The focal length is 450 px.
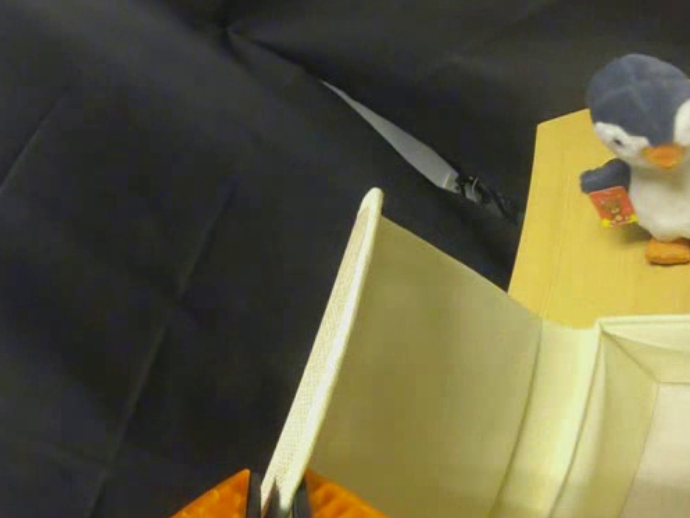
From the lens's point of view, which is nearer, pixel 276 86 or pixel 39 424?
pixel 39 424

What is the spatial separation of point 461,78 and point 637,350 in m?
0.58

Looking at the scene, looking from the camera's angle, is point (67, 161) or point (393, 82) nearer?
point (67, 161)

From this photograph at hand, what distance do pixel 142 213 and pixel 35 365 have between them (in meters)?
0.32

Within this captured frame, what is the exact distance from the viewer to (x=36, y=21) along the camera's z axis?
562 millimetres

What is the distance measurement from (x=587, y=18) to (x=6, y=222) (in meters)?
0.89

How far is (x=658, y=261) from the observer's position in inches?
15.32

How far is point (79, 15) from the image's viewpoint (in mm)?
590

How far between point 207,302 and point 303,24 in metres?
0.56

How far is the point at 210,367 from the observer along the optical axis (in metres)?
0.69

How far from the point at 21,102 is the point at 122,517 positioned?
2.711 ft

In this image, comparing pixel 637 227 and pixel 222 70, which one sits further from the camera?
pixel 222 70

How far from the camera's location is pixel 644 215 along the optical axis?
0.36 metres

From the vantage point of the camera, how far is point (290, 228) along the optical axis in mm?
770

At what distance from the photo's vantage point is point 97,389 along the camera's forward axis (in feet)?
1.97

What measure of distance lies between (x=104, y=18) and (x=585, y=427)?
901mm

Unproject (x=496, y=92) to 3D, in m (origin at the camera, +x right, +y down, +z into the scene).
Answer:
(0.255, -0.314, 0.678)

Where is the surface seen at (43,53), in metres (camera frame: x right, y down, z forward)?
(-0.489, -0.422, 0.578)

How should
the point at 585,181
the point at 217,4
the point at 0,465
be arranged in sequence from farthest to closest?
1. the point at 217,4
2. the point at 0,465
3. the point at 585,181

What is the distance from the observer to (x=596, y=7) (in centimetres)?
42.2

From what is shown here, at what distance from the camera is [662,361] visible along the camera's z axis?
262mm

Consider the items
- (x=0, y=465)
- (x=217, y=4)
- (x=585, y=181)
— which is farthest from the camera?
(x=217, y=4)

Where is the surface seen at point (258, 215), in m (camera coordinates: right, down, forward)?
(-0.141, -0.084, 0.746)
